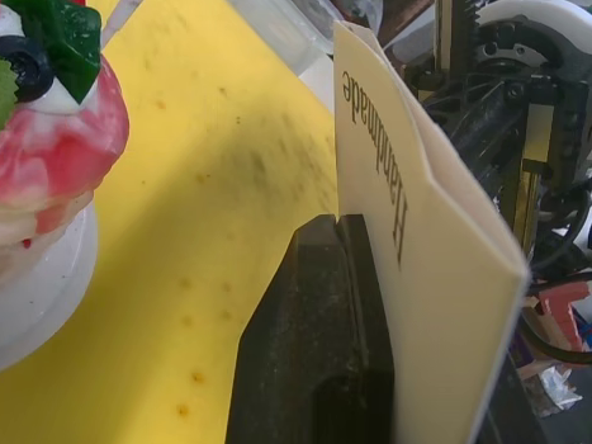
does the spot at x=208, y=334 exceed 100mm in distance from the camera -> yes
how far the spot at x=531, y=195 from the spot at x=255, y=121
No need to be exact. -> 225mm
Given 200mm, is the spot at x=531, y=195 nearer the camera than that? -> yes
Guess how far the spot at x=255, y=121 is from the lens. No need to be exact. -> 355mm
